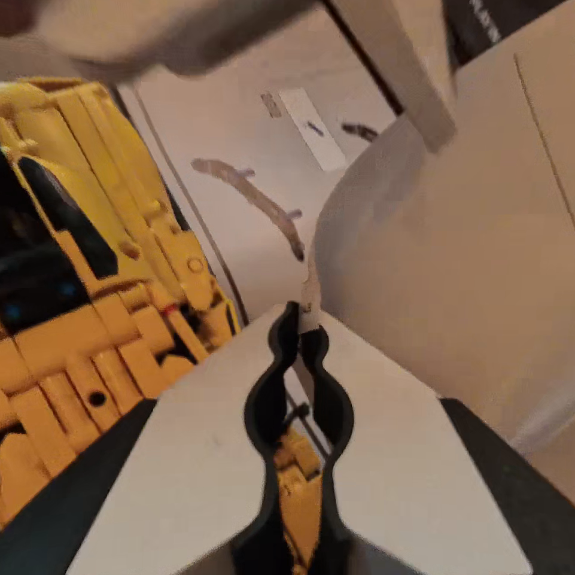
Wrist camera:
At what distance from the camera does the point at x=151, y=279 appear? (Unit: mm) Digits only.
167
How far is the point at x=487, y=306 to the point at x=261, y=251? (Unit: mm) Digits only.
120
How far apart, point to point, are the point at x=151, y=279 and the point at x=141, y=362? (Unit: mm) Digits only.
32
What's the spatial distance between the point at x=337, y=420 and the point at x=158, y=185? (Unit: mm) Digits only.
135
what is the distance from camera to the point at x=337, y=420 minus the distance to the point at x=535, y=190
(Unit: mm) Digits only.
-29
